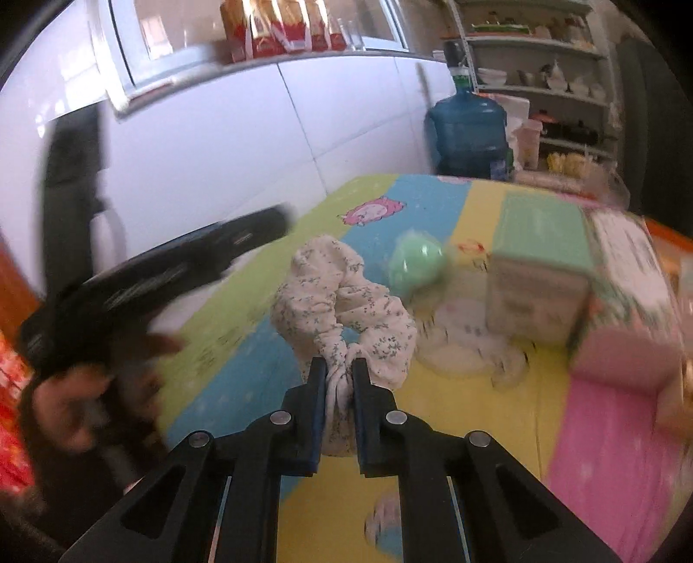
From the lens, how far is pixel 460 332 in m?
0.17

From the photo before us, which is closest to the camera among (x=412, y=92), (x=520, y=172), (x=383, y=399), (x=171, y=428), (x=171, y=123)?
(x=383, y=399)

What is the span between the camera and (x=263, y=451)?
0.06m

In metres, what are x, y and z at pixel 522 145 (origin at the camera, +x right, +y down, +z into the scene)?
(0.822, -0.684, 0.857)

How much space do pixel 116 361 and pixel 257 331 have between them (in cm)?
14.4

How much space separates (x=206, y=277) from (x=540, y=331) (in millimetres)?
175

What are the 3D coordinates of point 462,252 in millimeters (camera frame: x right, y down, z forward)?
(113, -41, 229)

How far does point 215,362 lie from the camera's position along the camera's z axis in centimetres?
22.3

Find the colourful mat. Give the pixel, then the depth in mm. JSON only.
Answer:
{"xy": [462, 404], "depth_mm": 135}

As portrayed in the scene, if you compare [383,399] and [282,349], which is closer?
[383,399]

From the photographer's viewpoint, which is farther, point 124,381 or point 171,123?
point 171,123

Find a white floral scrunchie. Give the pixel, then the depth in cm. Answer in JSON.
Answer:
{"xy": [341, 298], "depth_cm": 13.1}

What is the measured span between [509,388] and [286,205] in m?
0.38

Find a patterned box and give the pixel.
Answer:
(628, 268)

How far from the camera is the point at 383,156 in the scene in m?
0.56

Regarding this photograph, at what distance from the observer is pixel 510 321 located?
0.13 m

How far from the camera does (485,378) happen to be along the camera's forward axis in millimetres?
141

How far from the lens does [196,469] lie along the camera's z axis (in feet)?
0.17

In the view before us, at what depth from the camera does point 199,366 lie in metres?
0.23

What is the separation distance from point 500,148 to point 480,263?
74.7cm
